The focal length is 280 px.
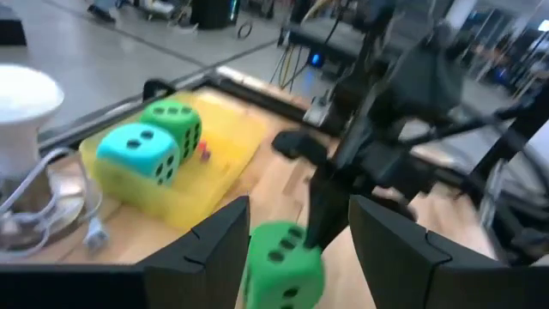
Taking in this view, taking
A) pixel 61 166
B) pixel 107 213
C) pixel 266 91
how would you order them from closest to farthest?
pixel 107 213 < pixel 61 166 < pixel 266 91

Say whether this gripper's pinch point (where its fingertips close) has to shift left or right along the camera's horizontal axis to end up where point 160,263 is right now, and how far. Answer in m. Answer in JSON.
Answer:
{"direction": "left", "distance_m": 0.034}

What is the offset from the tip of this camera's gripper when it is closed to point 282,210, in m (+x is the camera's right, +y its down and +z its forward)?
(-0.001, 0.067, 0.340)

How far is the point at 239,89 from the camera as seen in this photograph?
0.75 m

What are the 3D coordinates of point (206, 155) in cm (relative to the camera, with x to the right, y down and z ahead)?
(-12.6, -0.3, 49.7)

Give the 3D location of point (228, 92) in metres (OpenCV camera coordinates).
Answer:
(-0.128, -0.172, 0.735)

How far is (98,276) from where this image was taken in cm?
3.4

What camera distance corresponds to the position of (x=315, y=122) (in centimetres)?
71.1

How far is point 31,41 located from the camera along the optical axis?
260.9 centimetres

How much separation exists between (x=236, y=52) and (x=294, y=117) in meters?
3.61

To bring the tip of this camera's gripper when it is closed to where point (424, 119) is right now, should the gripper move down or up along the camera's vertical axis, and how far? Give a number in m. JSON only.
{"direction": "up", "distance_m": 0.054}

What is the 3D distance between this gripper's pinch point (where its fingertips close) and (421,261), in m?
0.05

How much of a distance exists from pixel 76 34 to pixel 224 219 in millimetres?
3896

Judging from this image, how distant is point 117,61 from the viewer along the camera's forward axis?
276.8 cm

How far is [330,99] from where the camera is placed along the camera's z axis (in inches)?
27.21

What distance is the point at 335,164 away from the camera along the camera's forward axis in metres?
0.28

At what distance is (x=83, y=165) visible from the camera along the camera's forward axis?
357 millimetres

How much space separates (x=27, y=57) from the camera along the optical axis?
2.35m

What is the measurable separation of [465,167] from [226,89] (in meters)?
0.66

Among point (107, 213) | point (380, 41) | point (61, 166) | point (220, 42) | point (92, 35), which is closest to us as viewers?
point (380, 41)

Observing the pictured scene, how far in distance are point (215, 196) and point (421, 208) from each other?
421 millimetres

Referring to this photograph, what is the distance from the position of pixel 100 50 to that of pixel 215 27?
2.17m

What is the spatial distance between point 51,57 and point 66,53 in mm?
166

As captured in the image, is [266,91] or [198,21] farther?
[198,21]

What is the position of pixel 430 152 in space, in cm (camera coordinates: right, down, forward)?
(42.2, -1.4, 76.0)

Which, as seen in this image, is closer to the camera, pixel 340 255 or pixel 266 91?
pixel 340 255
